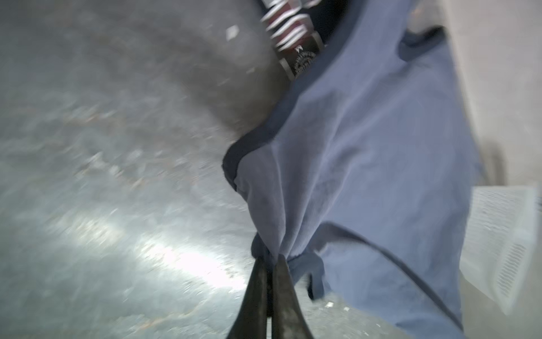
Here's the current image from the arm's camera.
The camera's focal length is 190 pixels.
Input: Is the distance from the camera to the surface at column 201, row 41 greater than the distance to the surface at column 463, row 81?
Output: no
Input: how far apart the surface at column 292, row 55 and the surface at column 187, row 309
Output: My estimate is 25.8 cm.
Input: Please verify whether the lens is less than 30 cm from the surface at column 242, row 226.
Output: yes
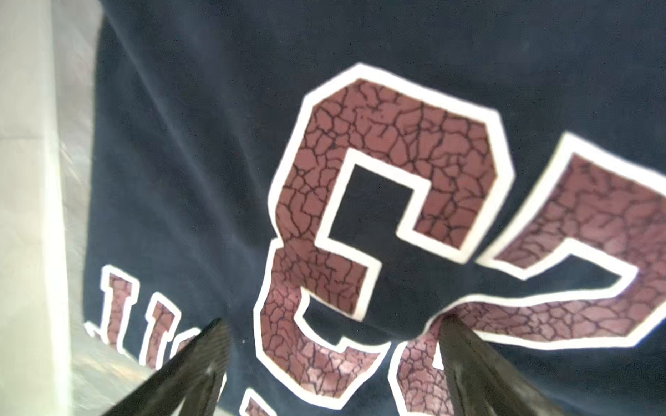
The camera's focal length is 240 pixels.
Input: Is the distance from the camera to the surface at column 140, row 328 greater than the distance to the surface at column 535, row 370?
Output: yes
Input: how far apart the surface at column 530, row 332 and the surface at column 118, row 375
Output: My estimate is 24.1 cm.
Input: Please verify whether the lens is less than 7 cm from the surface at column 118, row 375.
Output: no
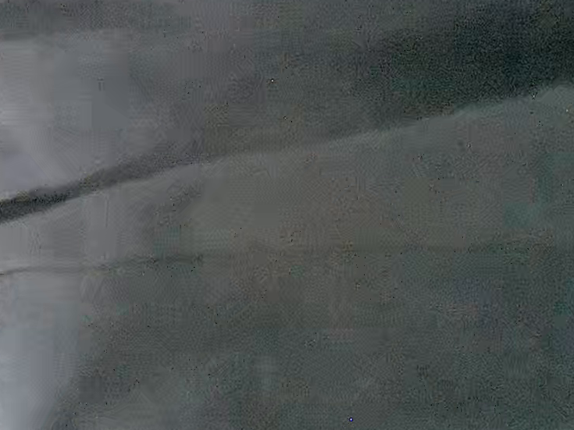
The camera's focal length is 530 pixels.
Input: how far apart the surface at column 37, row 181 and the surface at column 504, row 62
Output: My estimate is 8.0 cm.
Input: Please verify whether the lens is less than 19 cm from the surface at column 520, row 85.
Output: yes
